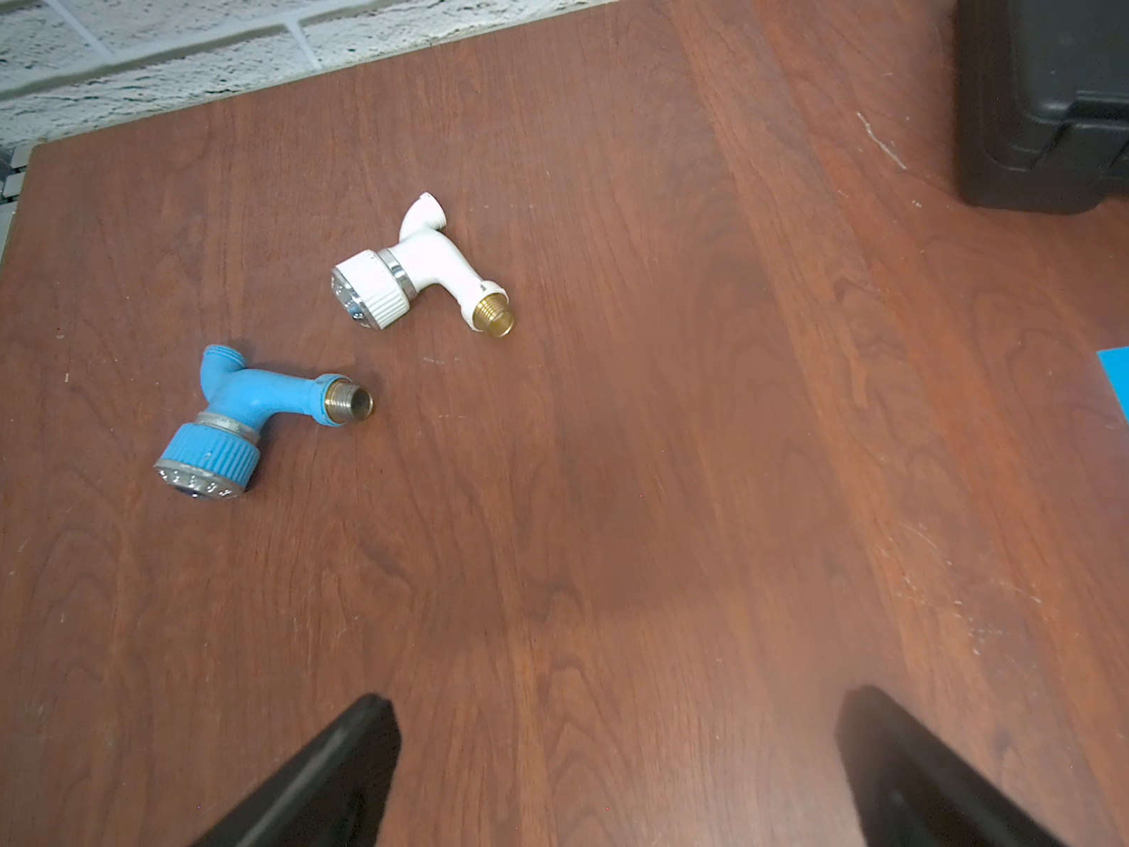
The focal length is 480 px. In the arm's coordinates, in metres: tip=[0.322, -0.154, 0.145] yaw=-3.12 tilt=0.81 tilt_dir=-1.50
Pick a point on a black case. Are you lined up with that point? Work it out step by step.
Black case: at (1111, 95)
Where the gripper would land if it went straight down: (640, 653)
Error right in the picture ≈ 0.239 m
Error up in the picture ≈ 0.242 m
Picture right, in the arm's axes = (cos(yaw), sin(yaw)) = (cos(-3.12), sin(-3.12)) = (-1.000, -0.022)
Picture up, in the arm's axes = (-sin(yaw), cos(yaw)) = (0.022, -1.000)
Move = error right × picture right + error up × picture up = 0.239 × (-1.000, -0.022) + 0.242 × (0.022, -1.000) = (-0.234, -0.247) m
New position = tip + move = (0.322, -0.154) + (-0.234, -0.247) = (0.088, -0.401) m
Distance to move = √((-0.234)² + (-0.247)²) = 0.340 m
Lined up (within 0.02 m)? 0.340 ≥ 0.02, so no
